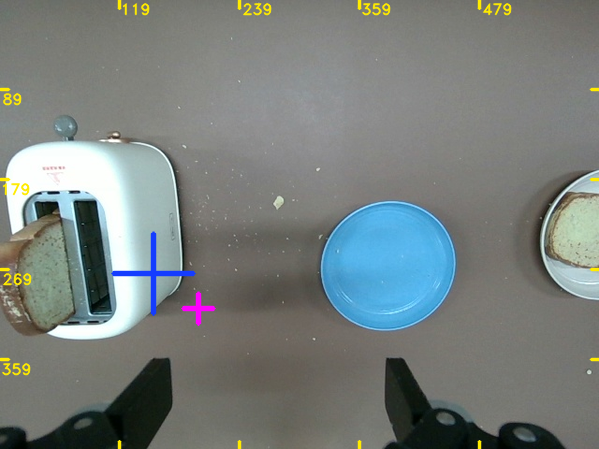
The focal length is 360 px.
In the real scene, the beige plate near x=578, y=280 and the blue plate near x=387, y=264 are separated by 29.4 centimetres, point to point.
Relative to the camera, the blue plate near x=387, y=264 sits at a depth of 55.3 centimetres.
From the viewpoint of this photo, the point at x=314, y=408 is 60.6 centimetres away.
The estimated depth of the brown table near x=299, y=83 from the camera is 50.9 centimetres.
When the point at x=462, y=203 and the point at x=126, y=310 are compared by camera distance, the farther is the point at x=462, y=203.
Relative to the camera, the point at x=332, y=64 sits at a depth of 50.4 centimetres.
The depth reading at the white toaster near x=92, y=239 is 41.4 centimetres.
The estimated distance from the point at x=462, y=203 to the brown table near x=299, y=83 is 29.6 centimetres.
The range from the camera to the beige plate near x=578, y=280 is 55.0 centimetres.
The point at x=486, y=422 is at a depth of 61.0 centimetres.
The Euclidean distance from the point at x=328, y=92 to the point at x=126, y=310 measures 38.2 centimetres.
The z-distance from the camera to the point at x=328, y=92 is 51.1 centimetres.
